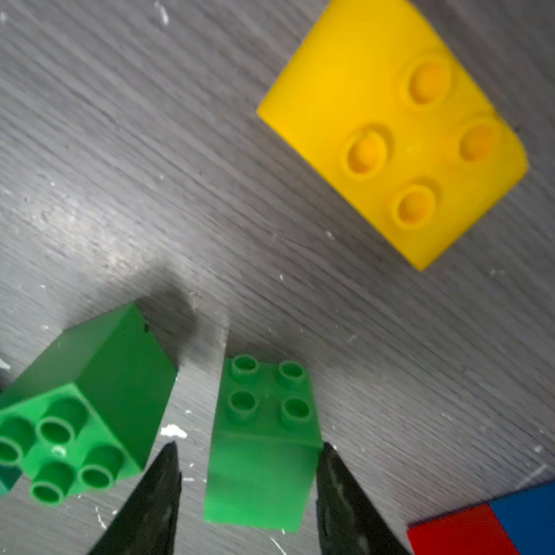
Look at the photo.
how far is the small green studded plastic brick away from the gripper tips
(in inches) 0.4
